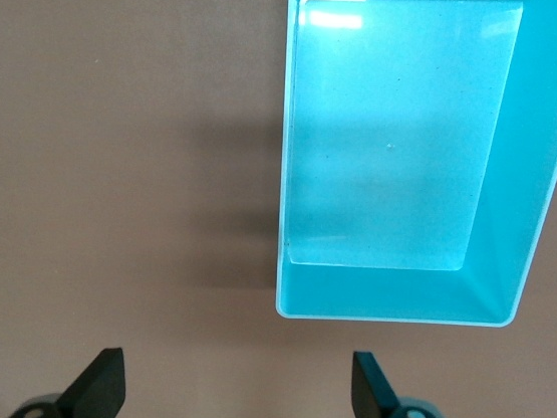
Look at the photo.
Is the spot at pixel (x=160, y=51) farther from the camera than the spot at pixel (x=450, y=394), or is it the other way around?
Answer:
Comparing the spot at pixel (x=160, y=51) with the spot at pixel (x=450, y=394), the object at greater depth is the spot at pixel (x=450, y=394).
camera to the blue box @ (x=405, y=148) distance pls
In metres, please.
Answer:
Judging by eye, the blue box @ (x=405, y=148) is 0.435 m from the camera.
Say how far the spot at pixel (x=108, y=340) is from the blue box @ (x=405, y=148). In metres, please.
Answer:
The Euclidean distance from the spot at pixel (x=108, y=340) to the blue box @ (x=405, y=148) measures 0.459 m.
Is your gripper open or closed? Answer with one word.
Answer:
Open
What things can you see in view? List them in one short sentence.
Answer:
I can see a light blue plastic bin, a plain brownish surface and the two dark fingers of my gripper.
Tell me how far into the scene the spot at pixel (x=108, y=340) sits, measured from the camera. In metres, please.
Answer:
The spot at pixel (x=108, y=340) sits 0.524 m from the camera.
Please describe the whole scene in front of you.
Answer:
I'm looking down at a plain brownish surface with a soft shadow across it. An empty light blue plastic bin sits at the upper right, running out of the frame, with a bright reflection inside it. The dark tips of my two gripper fingers show along the bottom edge, with nothing held between them.
